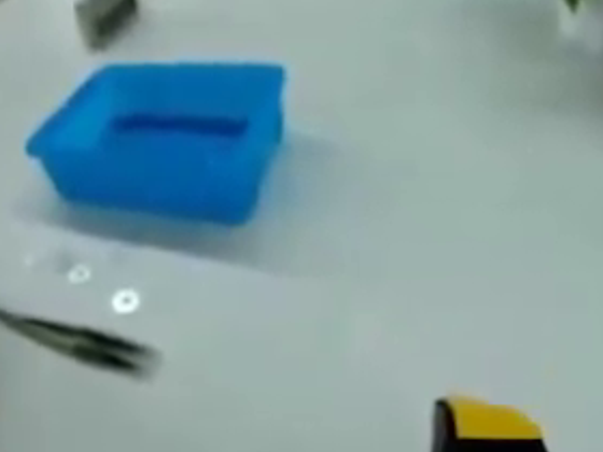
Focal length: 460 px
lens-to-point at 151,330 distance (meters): 0.24
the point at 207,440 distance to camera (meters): 0.20
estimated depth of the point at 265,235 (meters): 0.29
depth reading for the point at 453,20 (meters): 0.50
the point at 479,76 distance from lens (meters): 0.41
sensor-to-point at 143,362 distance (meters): 0.23
